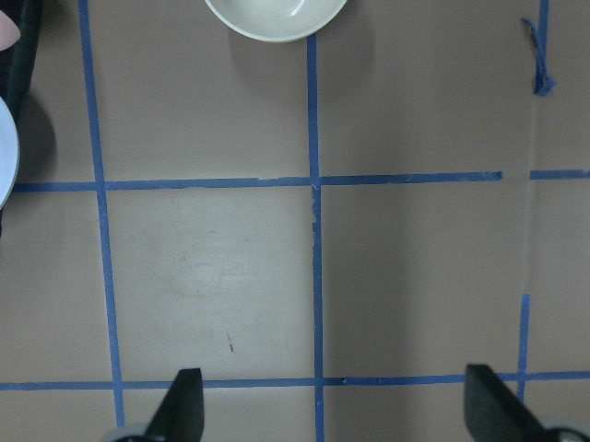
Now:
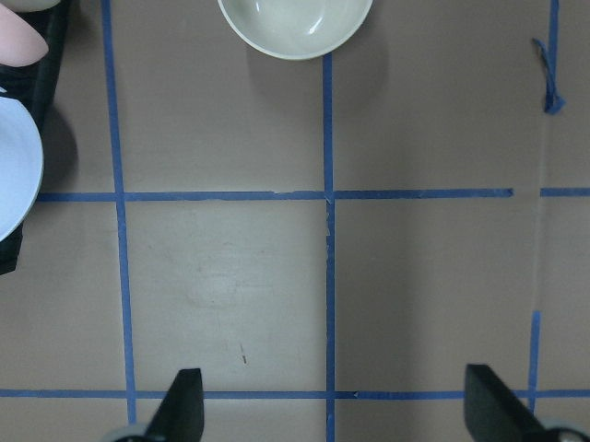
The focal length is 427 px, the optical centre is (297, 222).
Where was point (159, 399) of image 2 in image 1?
[147, 389]
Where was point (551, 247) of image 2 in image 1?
[540, 231]
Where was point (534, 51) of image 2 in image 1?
[523, 31]
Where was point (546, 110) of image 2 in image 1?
[536, 92]
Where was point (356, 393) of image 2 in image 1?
[344, 379]
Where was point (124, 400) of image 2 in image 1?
[111, 391]
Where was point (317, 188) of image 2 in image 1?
[302, 174]
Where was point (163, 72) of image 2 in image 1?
[142, 56]
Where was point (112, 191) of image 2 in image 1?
[93, 180]
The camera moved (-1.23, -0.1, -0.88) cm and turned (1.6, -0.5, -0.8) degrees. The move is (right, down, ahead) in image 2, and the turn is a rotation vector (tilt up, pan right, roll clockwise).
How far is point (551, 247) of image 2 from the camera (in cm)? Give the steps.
Same point in image 1: (540, 231)
Lens distortion: small
With the camera's turn undone = (540, 231) rotated by (-1.6, 0.5, 0.8) degrees = (545, 246)
Shift in x = 545 - 551 = -6 px, too small to triangulate
Depth ≈ 49.0 cm
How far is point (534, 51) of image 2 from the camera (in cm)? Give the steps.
Same point in image 1: (523, 31)
Lens distortion: small
With the camera's turn undone = (523, 31) rotated by (-1.6, 0.5, 0.8) degrees = (528, 47)
Shift in x = 528 - 534 = -6 px, too small to triangulate
Depth ≈ 46.3 cm
